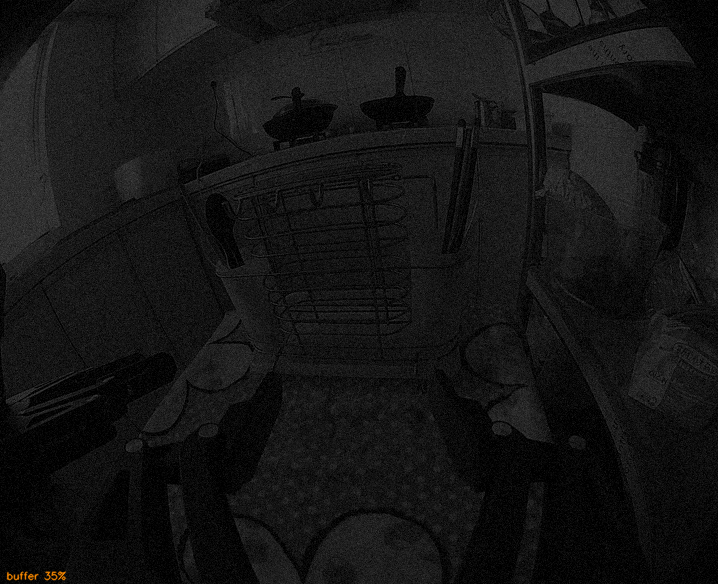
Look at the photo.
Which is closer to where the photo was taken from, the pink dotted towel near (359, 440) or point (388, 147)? The pink dotted towel near (359, 440)
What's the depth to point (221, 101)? Around 1139mm
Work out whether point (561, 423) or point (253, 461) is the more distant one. Point (561, 423)
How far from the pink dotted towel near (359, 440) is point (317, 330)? Around 158mm
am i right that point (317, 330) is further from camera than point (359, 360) Yes
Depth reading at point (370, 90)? Around 1085mm
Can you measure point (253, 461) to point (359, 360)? Around 239mm
